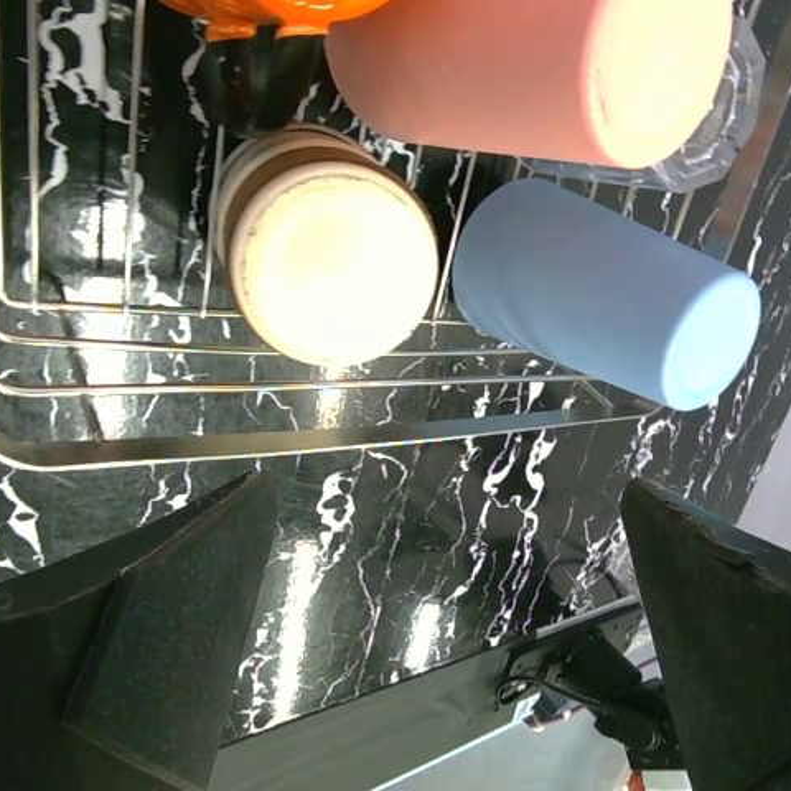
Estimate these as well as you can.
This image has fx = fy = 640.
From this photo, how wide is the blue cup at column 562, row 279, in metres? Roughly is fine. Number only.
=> 0.07
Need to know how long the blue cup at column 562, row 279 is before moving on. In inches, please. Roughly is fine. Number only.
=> 6
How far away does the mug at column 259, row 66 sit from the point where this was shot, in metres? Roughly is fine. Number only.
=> 0.19
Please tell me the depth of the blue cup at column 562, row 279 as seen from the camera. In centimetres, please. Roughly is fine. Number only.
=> 28
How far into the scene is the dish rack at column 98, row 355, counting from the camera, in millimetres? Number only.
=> 273
